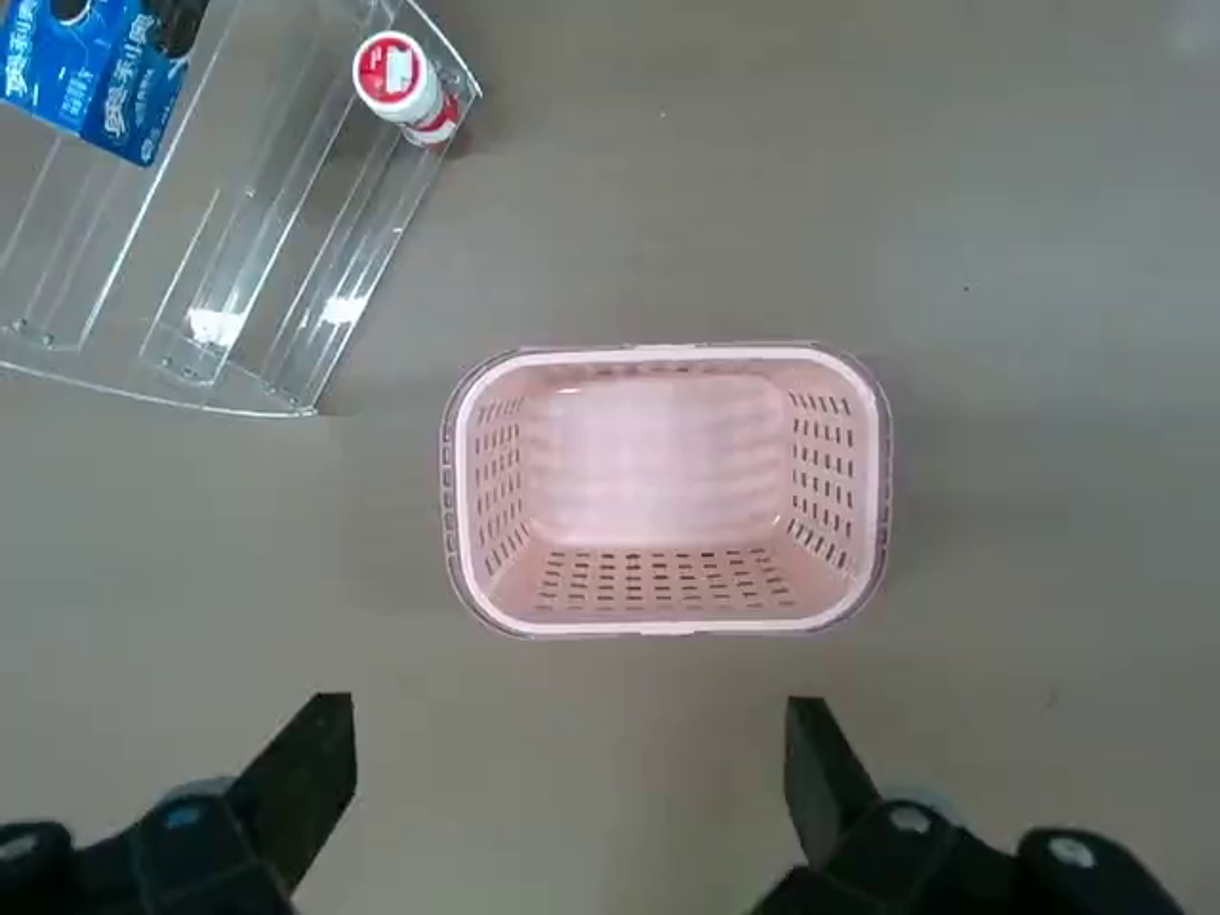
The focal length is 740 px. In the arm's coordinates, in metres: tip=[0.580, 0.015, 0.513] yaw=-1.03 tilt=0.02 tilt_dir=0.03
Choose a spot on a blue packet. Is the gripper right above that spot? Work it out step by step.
Blue packet: pixel (96, 67)
Where the gripper would land: (609, 460)
Offset right in the image ~ -0.261 m
Offset up in the image ~ 0.231 m
Image right, in the arm's axes = (cos(yaw), sin(yaw)) = (cos(-1.03), sin(-1.03)) = (0.515, -0.857)
Image up, in the arm's axes = (-sin(yaw), cos(yaw)) = (0.857, 0.515)
Move = offset right * image right + offset up * image up = -0.261 * (0.515, -0.857) + 0.231 * (0.857, 0.515) = (0.064, 0.343) m
Goal = tip + move = (0.580, 0.015) + (0.064, 0.343) = (0.644, 0.358) m
Length of the move = sqrt(0.064**2 + 0.343**2) = 0.349 m
Lined up (within 0.02 m)? 0.349 >= 0.02, so no
